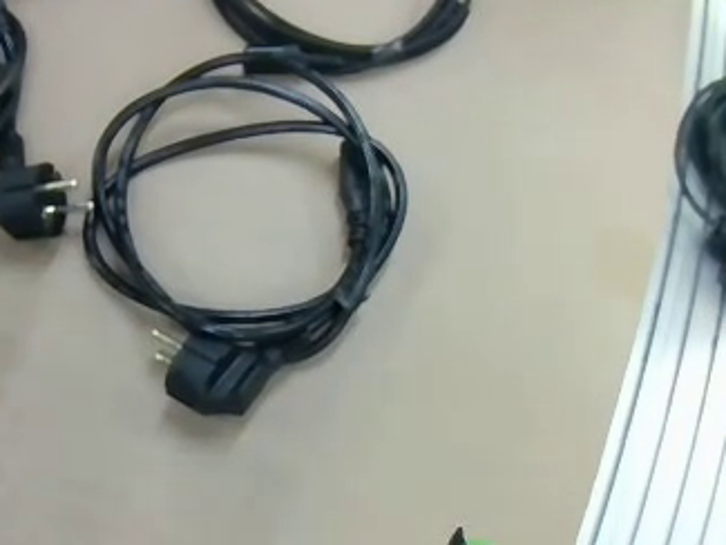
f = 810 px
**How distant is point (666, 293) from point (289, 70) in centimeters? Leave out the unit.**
36.0

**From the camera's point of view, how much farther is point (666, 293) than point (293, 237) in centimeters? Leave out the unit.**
21.1

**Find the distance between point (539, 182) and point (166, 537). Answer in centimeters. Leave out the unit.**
28.3

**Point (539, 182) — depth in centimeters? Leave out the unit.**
46.4

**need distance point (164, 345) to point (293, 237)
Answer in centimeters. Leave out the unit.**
8.7

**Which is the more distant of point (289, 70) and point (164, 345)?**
point (289, 70)

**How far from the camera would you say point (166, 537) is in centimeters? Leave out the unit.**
34.4

